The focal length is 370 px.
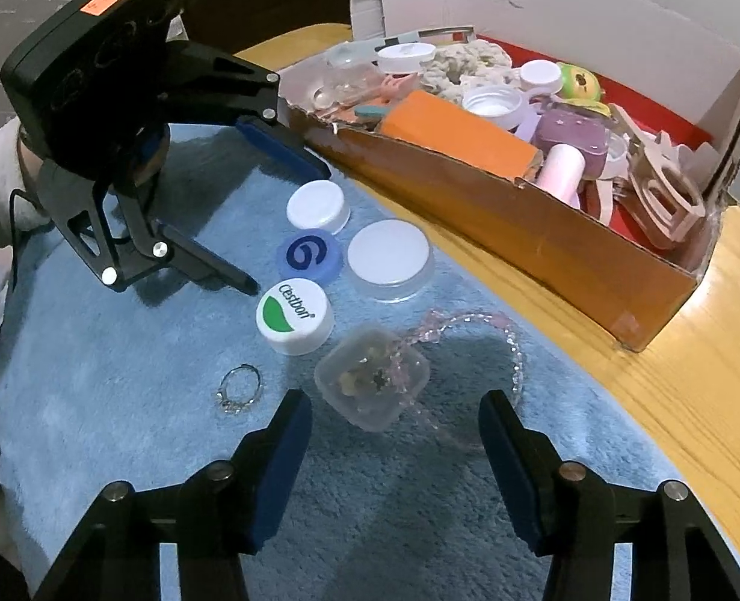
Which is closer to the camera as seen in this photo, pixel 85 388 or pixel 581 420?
pixel 581 420

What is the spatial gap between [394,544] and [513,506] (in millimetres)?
50

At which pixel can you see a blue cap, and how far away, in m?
(310, 253), 0.168 m

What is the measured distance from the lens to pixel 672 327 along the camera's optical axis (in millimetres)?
134

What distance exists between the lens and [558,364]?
0.427 feet

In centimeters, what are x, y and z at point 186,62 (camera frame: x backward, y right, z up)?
(-15.4, -10.3, 12.9)

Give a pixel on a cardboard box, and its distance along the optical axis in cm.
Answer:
[522,226], 13.3 cm

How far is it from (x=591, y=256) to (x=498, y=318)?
0.152 feet

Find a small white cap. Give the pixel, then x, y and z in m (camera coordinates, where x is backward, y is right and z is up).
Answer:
[315, 207], at (-0.181, -0.027, 0.047)

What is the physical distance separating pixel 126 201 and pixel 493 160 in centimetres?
16.1

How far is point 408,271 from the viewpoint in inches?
5.97

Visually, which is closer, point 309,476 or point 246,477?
point 246,477

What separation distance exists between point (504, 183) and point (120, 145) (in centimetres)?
17.5

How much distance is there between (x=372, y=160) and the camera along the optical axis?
17.9 centimetres

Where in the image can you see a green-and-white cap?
(294,316)

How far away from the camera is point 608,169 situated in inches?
5.66

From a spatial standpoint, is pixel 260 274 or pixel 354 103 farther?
pixel 354 103

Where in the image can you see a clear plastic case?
(372, 384)

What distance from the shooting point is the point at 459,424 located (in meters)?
0.125

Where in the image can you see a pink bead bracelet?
[491, 327]

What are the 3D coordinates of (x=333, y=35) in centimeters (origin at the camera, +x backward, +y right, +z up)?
(-42.0, -5.7, 36.8)

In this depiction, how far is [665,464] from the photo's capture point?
96mm

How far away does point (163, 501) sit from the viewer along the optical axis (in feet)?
0.210
